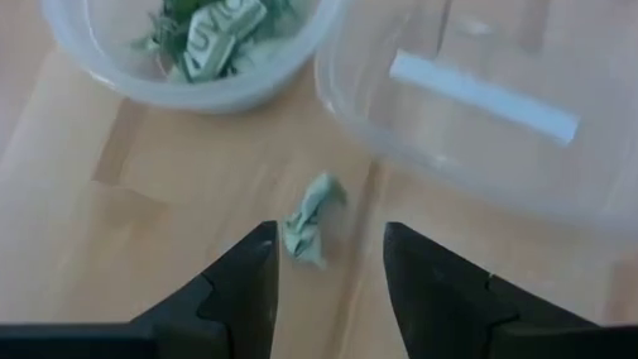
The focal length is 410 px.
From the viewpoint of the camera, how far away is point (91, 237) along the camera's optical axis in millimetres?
214

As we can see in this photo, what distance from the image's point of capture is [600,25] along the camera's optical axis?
232mm

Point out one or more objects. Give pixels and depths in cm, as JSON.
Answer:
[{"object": "white strip", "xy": [481, 96], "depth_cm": 22.4}, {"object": "bin", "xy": [77, 24], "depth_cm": 17.2}]

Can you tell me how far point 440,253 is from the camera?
87 millimetres

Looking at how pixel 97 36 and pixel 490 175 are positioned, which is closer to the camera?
pixel 97 36

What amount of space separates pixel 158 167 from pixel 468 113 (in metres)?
0.17

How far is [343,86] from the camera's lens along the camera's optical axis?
224mm

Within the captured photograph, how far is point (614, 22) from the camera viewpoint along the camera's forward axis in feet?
0.76

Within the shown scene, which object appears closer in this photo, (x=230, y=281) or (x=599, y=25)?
(x=230, y=281)

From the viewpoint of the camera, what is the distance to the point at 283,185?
0.22 m

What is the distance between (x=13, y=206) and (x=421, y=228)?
0.22m

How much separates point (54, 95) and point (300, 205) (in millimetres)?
155

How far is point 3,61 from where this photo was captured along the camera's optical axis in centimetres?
22.5

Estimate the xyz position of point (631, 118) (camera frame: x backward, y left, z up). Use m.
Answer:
(-0.224, -0.165, 0.033)

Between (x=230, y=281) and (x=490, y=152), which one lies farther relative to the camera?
(x=490, y=152)

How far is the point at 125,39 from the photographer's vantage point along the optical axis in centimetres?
17.9

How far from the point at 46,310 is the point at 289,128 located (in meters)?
0.16

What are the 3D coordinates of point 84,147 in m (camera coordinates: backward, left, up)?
(-0.219, 0.131, 0.018)
